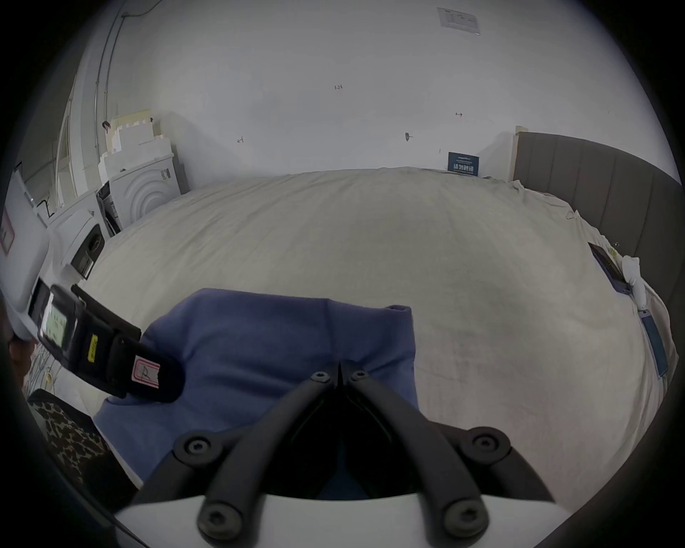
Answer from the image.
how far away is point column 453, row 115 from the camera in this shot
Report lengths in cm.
71.3cm
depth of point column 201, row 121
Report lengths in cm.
91.0cm
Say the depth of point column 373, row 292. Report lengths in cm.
20.0cm
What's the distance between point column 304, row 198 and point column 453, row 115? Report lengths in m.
0.934m
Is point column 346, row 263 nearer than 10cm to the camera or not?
No
